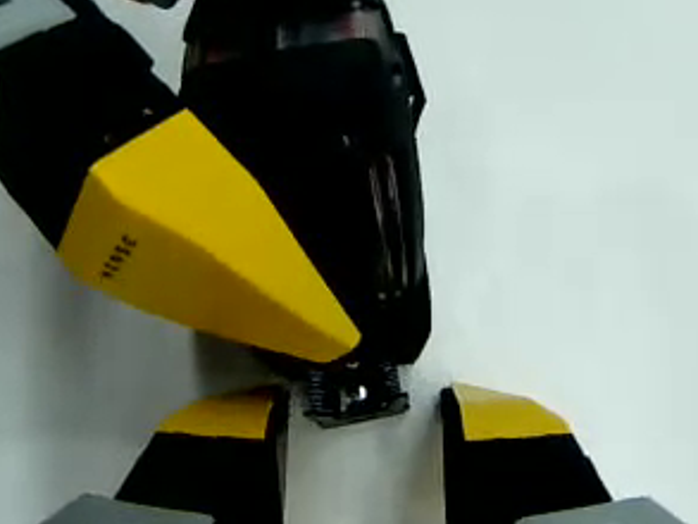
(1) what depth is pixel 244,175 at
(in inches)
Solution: About 3.0 inches.
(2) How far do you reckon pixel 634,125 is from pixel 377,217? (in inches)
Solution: It comes to 5.3 inches.
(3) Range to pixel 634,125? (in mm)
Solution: Roughly 163 millimeters from the viewpoint.
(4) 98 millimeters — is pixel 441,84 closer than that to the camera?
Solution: no
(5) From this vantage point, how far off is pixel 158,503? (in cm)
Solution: Its depth is about 7.1 centimeters.
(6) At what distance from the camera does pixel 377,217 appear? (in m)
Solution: Around 0.085 meters.
